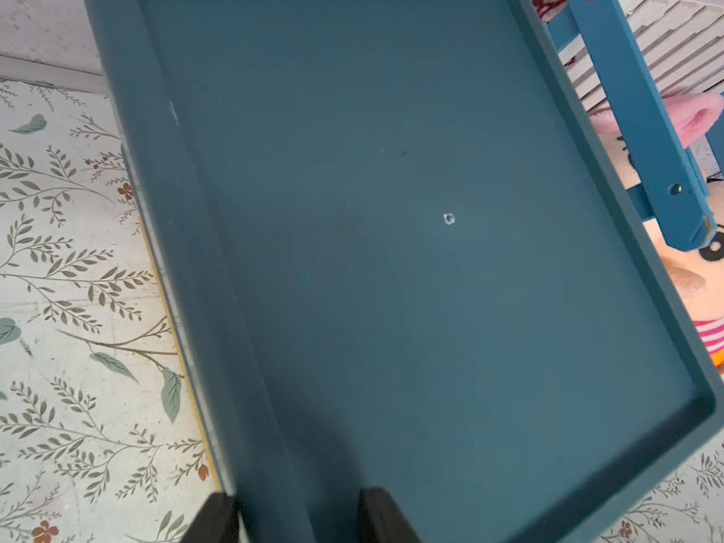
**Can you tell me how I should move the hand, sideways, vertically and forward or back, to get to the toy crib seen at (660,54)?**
right by 28.3 centimetres, up by 11.8 centimetres, forward by 28.6 centimetres

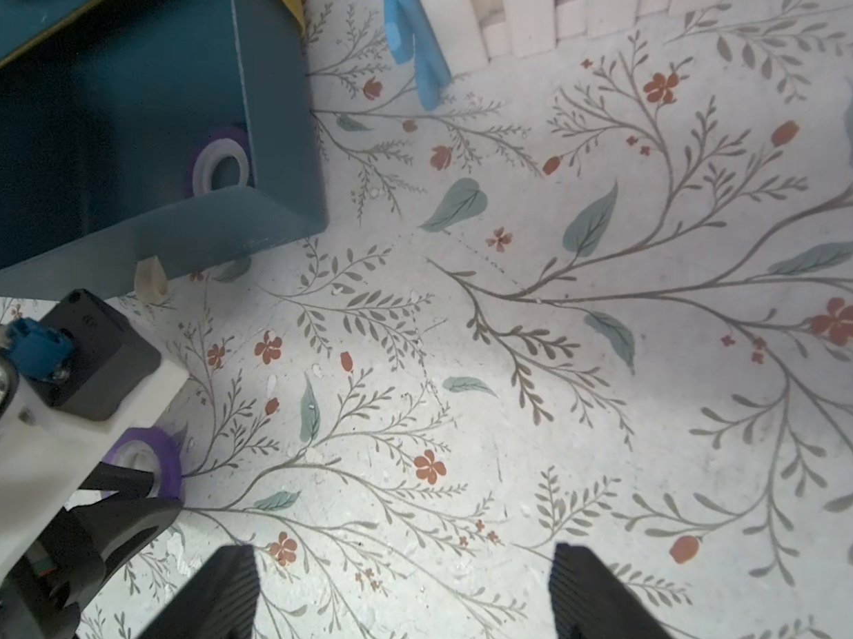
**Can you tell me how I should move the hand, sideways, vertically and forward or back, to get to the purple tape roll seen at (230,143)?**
left by 10.1 centimetres, up by 5.0 centimetres, forward by 21.4 centimetres

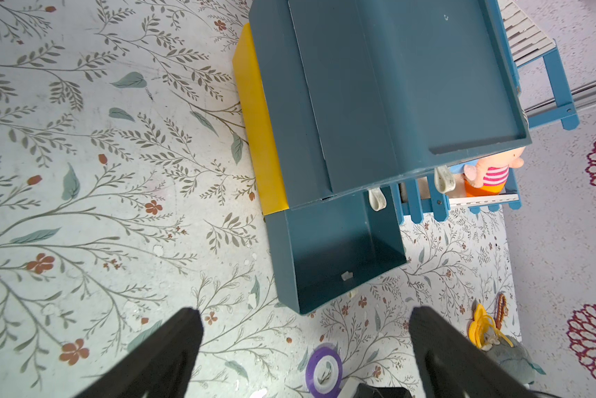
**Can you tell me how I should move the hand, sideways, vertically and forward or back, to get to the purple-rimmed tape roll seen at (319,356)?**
right by 1.1 centimetres, down by 23.6 centimetres, forward by 11.7 centimetres

